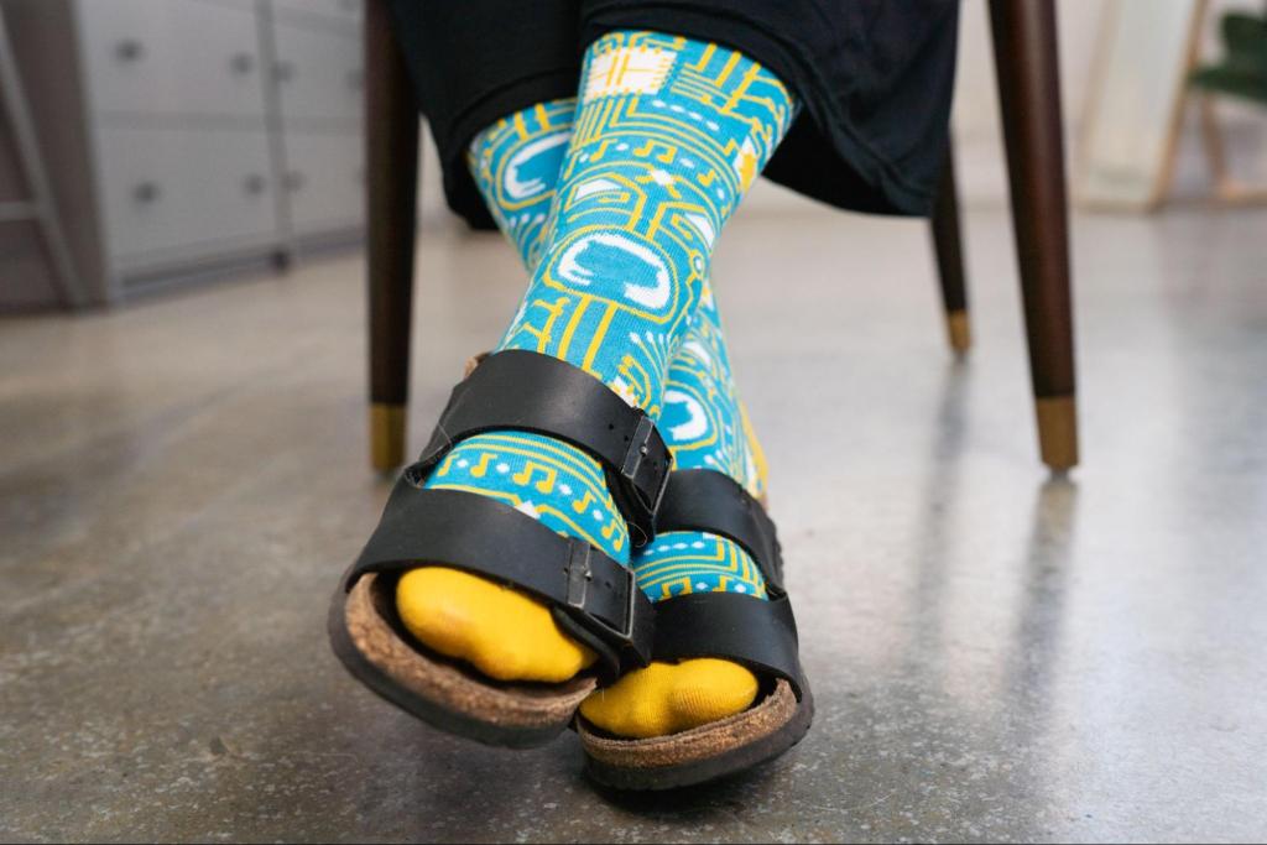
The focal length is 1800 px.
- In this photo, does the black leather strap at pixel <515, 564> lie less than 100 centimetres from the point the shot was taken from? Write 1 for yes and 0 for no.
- 1
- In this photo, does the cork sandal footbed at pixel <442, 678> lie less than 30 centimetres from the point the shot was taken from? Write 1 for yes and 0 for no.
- 0
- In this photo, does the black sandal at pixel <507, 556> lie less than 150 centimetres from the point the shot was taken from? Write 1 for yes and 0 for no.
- 1
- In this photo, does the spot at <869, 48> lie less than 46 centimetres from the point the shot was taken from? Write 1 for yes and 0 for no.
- 0
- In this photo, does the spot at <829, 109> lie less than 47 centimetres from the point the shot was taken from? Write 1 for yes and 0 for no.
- 0
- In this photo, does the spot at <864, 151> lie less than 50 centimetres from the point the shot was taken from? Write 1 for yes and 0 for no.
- 0
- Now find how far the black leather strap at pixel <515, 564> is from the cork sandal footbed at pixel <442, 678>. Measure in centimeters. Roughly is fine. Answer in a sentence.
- They're about 5 centimetres apart.
